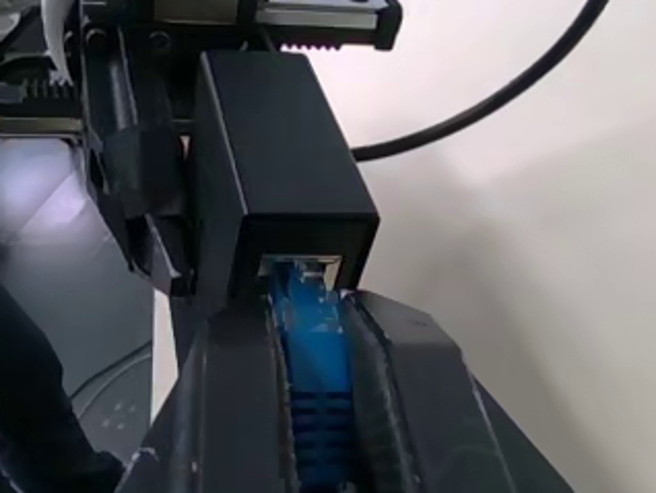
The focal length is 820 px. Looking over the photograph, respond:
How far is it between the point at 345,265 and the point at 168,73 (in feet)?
0.219

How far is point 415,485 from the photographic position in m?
0.065

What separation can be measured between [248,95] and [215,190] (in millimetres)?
17

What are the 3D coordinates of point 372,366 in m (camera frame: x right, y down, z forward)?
(0.004, 0.011, 0.077)

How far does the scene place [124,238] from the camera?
0.151 metres

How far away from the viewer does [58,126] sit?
19.8 cm

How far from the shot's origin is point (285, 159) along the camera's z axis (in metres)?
0.118

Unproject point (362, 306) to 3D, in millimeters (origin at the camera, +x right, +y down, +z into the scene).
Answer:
(3, 6, 89)

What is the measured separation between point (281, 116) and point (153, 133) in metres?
0.028

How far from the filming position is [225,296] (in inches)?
4.61

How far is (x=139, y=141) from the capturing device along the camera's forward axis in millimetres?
142

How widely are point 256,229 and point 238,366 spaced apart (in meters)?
0.038

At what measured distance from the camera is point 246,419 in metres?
0.067

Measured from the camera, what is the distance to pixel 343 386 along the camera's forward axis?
84mm

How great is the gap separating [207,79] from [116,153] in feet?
0.081

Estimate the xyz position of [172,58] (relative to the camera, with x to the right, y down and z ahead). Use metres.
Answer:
(-0.031, -0.038, 0.162)

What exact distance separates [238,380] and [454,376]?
2.0 cm

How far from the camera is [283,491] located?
0.203 feet
